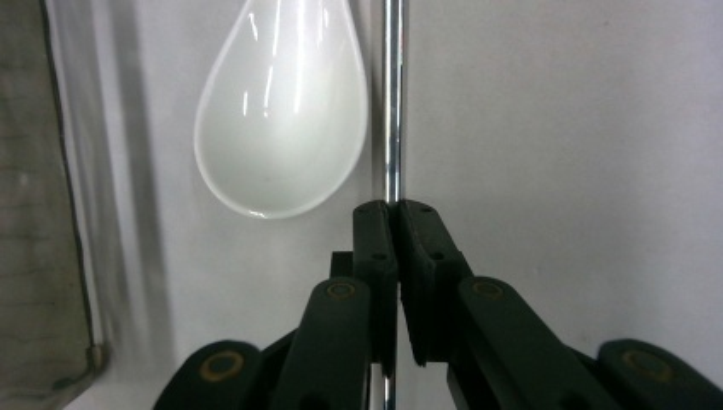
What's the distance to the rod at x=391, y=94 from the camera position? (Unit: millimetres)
approx. 104 millimetres
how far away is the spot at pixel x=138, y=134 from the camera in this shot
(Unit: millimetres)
approx. 110 millimetres
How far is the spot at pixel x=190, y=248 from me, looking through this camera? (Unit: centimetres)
approx. 11 centimetres
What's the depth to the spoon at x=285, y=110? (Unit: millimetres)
approx. 106 millimetres
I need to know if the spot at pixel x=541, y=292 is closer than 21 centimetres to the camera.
yes
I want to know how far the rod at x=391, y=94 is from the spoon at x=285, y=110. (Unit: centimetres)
approx. 3 centimetres
